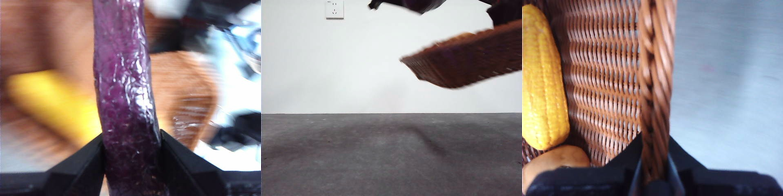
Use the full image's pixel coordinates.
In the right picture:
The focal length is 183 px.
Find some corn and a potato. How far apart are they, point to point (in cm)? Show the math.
Corn: pixel (542, 77), depth ≈ 17.6 cm
Potato: pixel (552, 163), depth ≈ 17.2 cm
Difference in the image plane ≈ 8.1 cm
Depth difference = 17.6 − 17.2 = 0.4 cm
Distance = √(difference in the image plane² + depth difference²) = √(8.1² + 0.4²) = 8.1 cm
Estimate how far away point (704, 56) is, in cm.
28.6
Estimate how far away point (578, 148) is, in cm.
19.4
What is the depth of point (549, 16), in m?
0.191
